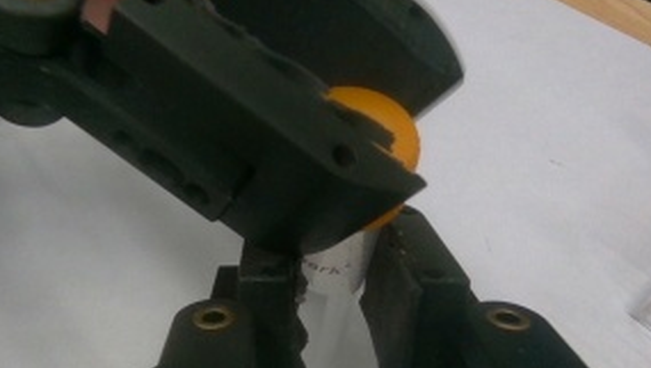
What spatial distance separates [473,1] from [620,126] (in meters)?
0.143

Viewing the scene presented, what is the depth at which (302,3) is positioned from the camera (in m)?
0.087

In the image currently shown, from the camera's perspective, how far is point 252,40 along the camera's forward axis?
8.6 cm

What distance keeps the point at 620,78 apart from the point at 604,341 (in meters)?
0.194

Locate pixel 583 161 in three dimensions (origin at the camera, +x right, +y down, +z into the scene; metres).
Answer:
(0.144, -0.012, 0.292)

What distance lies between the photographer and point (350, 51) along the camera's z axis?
8.2 centimetres

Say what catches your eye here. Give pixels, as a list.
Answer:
- clear tube (336,273)

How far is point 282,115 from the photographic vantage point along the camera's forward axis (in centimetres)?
8.5

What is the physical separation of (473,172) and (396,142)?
0.213m

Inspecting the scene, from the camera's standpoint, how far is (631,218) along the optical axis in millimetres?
269

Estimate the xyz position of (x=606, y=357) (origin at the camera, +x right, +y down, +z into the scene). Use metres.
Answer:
(0.120, 0.075, 0.218)

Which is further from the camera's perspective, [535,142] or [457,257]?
[535,142]

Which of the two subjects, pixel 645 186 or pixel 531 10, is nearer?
pixel 645 186

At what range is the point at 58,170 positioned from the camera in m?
0.255

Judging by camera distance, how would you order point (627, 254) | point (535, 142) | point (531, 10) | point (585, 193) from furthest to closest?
point (531, 10) → point (535, 142) → point (585, 193) → point (627, 254)

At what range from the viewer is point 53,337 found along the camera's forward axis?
0.198 metres

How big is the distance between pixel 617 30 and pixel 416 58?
413mm

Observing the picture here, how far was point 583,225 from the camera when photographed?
26.3cm
